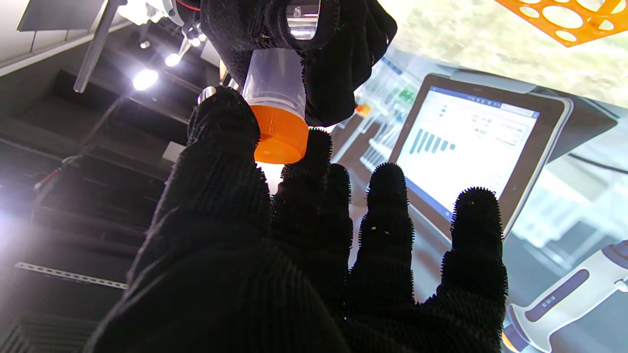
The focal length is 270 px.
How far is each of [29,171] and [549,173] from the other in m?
3.913

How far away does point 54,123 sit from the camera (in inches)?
133.44

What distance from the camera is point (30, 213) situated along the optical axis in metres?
2.293

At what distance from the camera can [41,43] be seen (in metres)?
3.297

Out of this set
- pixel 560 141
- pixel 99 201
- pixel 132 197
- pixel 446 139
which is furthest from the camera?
pixel 132 197

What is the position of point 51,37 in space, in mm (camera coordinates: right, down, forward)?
(-3393, -1796, 3426)

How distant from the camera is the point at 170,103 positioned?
4.187m

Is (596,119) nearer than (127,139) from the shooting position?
Yes

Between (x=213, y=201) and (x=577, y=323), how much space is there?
2.038ft

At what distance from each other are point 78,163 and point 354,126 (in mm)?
3474

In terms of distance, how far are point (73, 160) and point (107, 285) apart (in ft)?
5.838

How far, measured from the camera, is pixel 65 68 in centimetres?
382.5

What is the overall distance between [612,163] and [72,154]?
4251mm

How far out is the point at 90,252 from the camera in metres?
2.269

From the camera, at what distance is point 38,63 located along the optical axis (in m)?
3.313

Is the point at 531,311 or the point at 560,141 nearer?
the point at 531,311

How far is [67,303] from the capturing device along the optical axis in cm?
185.6

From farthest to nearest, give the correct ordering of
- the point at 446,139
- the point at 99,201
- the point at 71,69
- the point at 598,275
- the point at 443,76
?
the point at 71,69 > the point at 99,201 > the point at 443,76 > the point at 446,139 > the point at 598,275

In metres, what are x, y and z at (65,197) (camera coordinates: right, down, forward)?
(-2.424, 0.215, 2.617)

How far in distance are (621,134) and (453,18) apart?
1.209 feet

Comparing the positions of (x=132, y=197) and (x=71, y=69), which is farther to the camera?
(x=71, y=69)

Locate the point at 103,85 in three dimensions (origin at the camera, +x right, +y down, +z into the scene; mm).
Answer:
(-3120, -1361, 3988)

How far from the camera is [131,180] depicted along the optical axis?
10.718 feet
